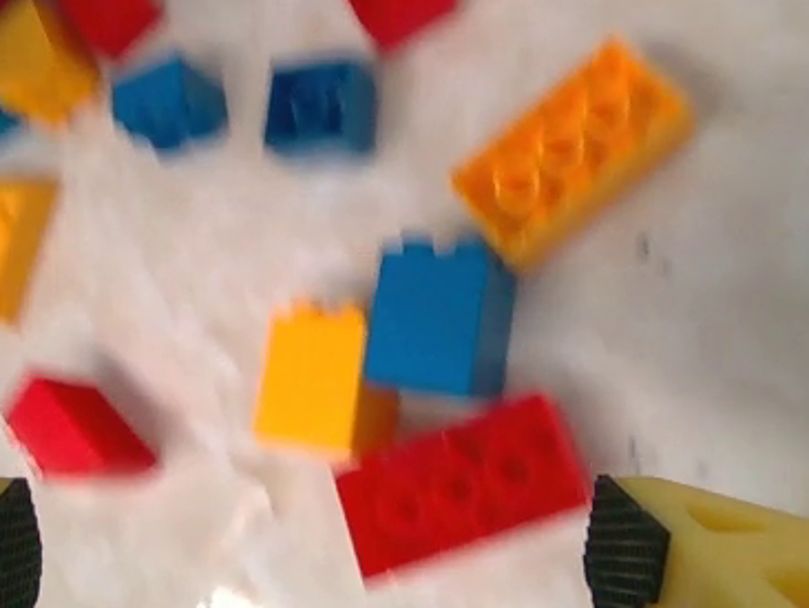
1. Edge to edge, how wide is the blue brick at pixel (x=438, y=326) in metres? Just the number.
0.040
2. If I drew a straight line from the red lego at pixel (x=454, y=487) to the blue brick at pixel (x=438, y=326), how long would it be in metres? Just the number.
0.042
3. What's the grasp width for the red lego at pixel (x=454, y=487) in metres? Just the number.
0.029
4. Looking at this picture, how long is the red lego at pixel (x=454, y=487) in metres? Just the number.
0.064
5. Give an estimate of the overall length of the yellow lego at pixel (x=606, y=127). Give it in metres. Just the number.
0.064
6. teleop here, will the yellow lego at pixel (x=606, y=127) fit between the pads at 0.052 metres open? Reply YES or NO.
YES
